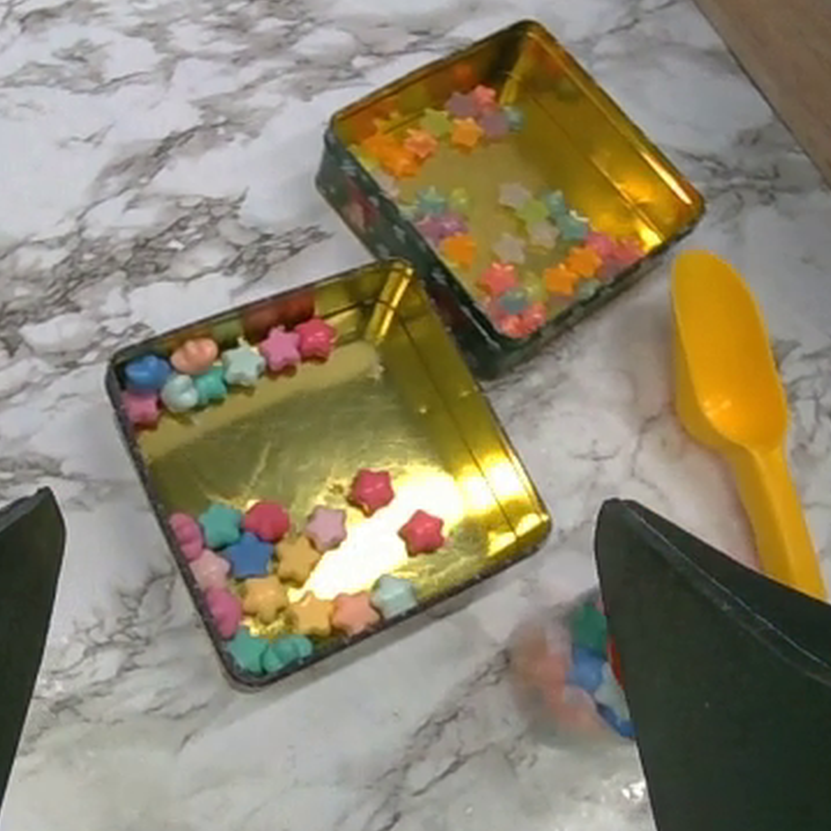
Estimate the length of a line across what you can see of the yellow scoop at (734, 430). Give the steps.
True size ~ 5.3 cm
Edges: (698, 439), (788, 417)
Apparent size = sqrt((788 - 698)**2 + (439 - 417)**2) = 93 px
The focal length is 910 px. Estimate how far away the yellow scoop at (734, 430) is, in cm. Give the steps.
Distance = focal length * true size / apparent size = 910 * 5.3 / 93 = 51.9 cm
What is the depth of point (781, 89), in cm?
65.2
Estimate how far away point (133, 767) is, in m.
0.417
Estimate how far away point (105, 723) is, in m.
0.422
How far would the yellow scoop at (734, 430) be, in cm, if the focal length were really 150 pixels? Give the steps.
Distance = focal length * true size / apparent size = 150 * 5.3 / 93 = 8.5 cm
